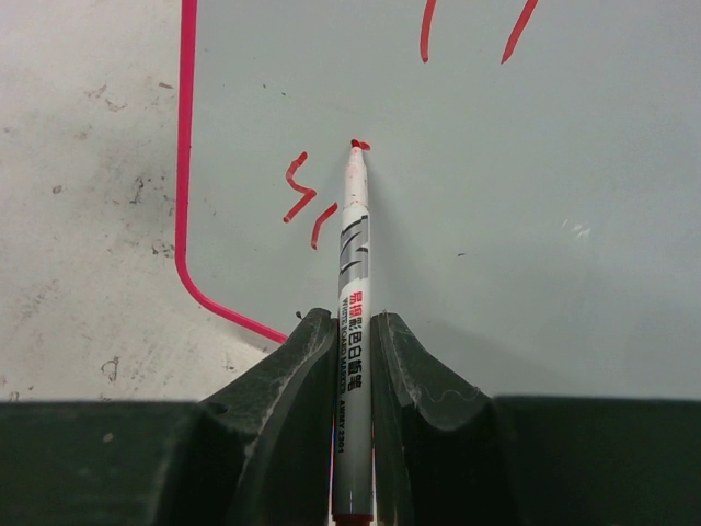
- From the camera, how far is the spot at (41, 96)? A rough figure will do.
- Roughly 37 cm.
- For this image, is the spot at (371, 499) less than 20 cm away from the camera? Yes or no?
- Yes.
- Where along the depth axis is the spot at (4, 302), counting from the camera? A rough figure will do.
- Roughly 31 cm.
- What is the distance between the camera and the spot at (452, 377)? A rough figure will do.
- Roughly 9 cm.
- Quick one: depth of the spot at (363, 368)? A rough figure will do.
- Roughly 13 cm.
